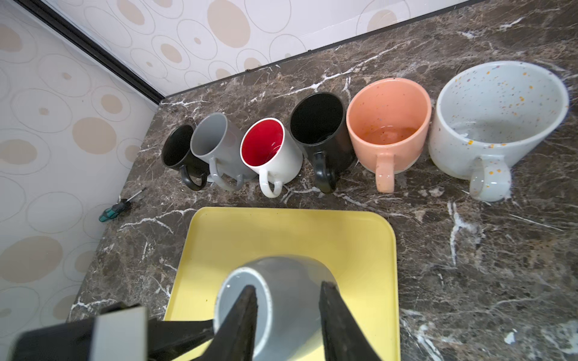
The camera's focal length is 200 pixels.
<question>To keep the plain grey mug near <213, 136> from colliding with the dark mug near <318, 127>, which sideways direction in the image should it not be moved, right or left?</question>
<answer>Right.</answer>
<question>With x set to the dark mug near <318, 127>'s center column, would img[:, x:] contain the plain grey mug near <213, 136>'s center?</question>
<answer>No.</answer>
